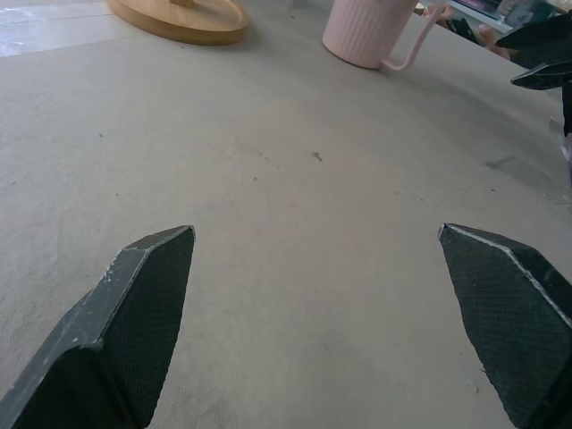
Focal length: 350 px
What's the distance to pixel x=364, y=399 from the camera position? Reply in plain English.
Answer:
Measured from the camera, pixel x=364, y=399 is 13cm away.
please estimate depth for pixel x=25, y=270
Reply in plain English.
Answer:
Seen from the camera, pixel x=25, y=270 lies at a depth of 13cm.
Figure out the depth difference between pixel x=232, y=16 and the closer pixel x=208, y=320
Reply in plain English.
Answer:
The front-to-back separation from pixel x=208, y=320 back to pixel x=232, y=16 is 21cm.
Has pixel x=529, y=200 got more than 20cm of space between it and the camera?
Answer:
yep
Please tell me the depth of pixel x=181, y=105 as seen from the camera. Reply in plain English.
Answer:
The photo places pixel x=181, y=105 at a depth of 23cm.
